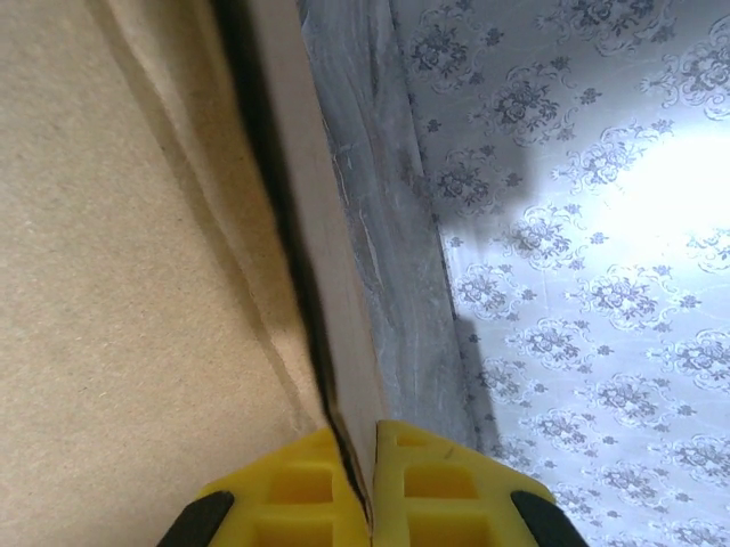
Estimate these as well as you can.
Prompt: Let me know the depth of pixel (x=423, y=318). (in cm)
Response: 42.8

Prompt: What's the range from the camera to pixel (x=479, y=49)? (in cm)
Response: 35.5

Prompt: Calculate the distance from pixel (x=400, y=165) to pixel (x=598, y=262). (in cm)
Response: 19.1

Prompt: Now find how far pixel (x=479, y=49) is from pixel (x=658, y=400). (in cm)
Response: 35.7

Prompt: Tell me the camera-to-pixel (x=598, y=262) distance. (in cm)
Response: 38.6

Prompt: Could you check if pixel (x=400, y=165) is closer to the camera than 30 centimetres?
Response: nope

